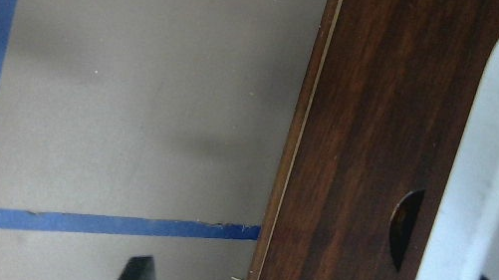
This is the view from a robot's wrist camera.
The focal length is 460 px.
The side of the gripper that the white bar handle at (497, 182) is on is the right.
